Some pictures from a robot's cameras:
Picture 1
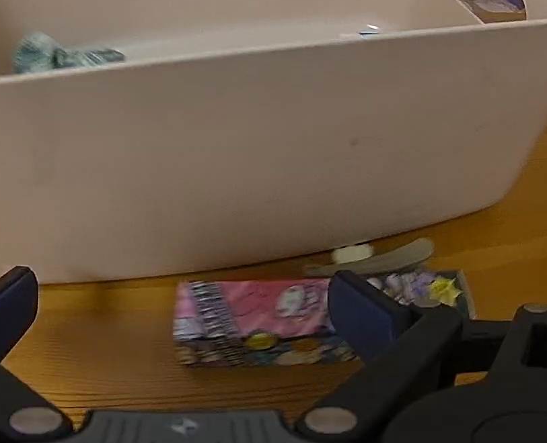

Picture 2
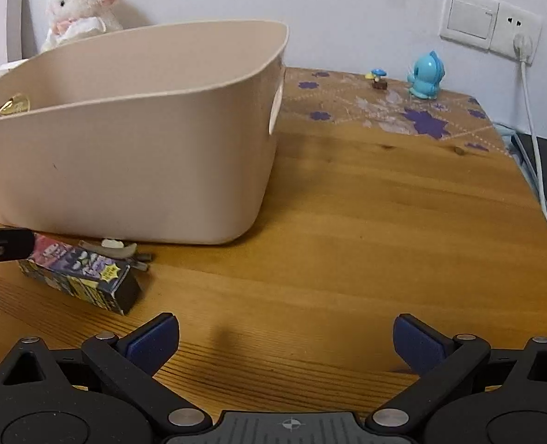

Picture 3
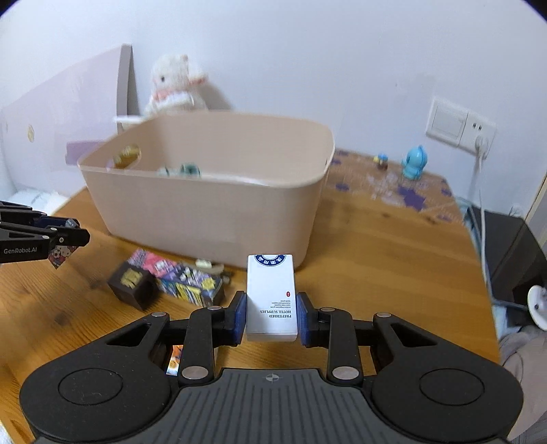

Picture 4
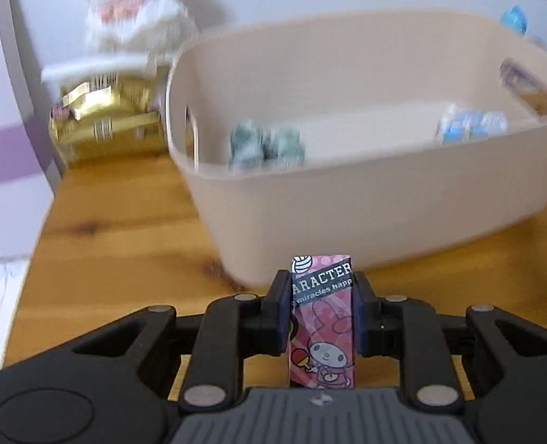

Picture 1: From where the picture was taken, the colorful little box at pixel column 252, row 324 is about 7 inches away.
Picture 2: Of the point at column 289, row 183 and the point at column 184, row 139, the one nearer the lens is the point at column 184, row 139.
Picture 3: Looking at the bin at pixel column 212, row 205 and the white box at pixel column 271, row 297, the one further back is the bin.
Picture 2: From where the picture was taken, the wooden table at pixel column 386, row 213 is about 11 inches away.
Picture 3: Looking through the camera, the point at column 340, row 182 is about 17 inches away.
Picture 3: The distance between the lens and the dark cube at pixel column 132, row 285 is 9 inches.
